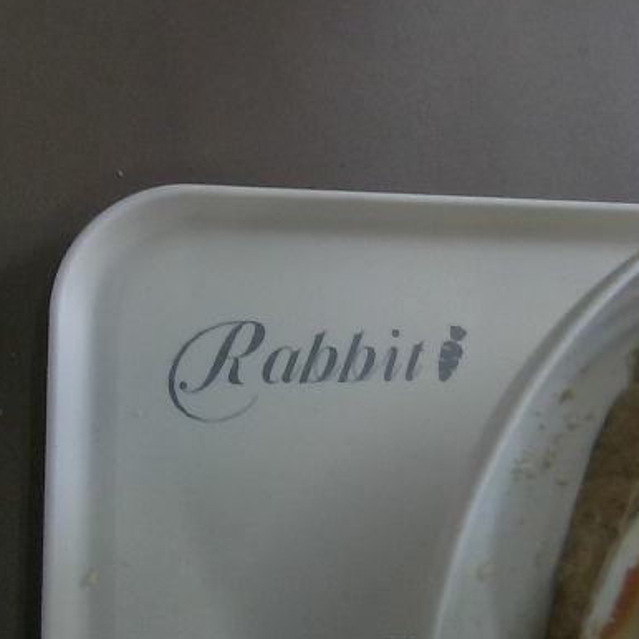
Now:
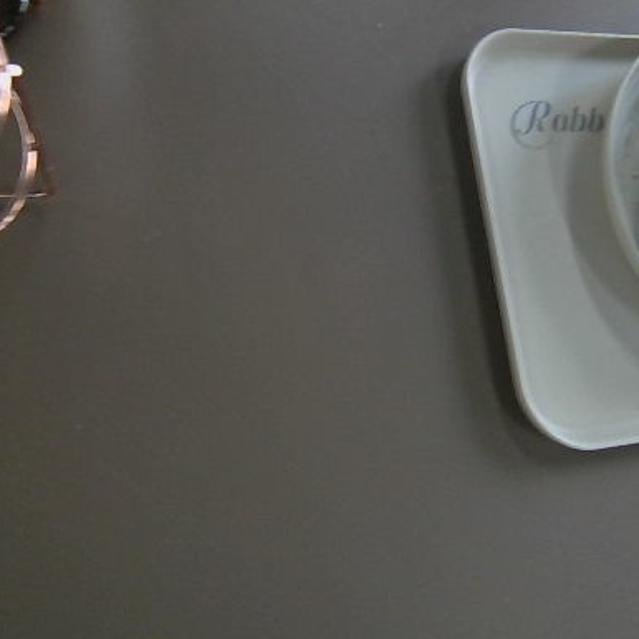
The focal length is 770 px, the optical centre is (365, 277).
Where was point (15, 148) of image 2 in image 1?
out of view
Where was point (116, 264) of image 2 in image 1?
out of view
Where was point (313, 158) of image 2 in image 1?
out of view
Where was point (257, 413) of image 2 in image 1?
out of view
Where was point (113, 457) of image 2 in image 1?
out of view
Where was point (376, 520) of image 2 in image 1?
out of view
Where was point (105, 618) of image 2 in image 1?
out of view
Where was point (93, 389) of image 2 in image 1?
out of view
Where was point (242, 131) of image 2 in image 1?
out of view
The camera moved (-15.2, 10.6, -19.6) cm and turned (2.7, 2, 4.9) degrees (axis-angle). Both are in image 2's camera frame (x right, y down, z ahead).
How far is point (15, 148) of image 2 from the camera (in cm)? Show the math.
Same point in image 1: out of view, so can't triangulate
Depth by eye ~ 33.0 cm
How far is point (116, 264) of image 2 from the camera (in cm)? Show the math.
Same point in image 1: out of view, so can't triangulate
Depth by eye ~ 33.4 cm
